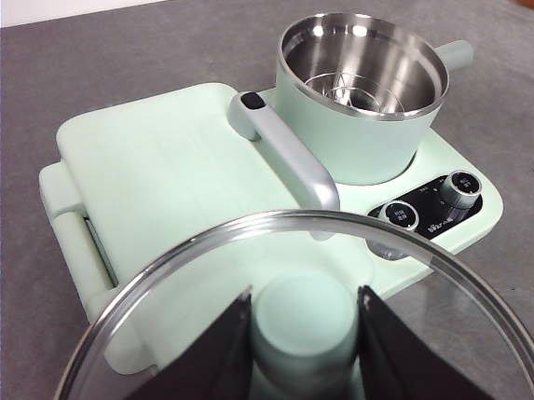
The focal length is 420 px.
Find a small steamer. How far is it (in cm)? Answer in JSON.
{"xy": [362, 66], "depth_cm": 44.8}
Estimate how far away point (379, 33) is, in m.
0.435
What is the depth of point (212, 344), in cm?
9.0
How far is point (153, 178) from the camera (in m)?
0.330
